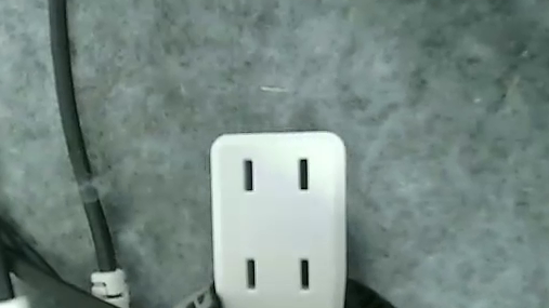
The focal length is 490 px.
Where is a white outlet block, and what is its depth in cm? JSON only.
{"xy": [277, 243], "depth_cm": 10.7}
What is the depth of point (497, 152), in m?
0.116
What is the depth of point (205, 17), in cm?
12.7
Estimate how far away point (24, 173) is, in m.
0.145
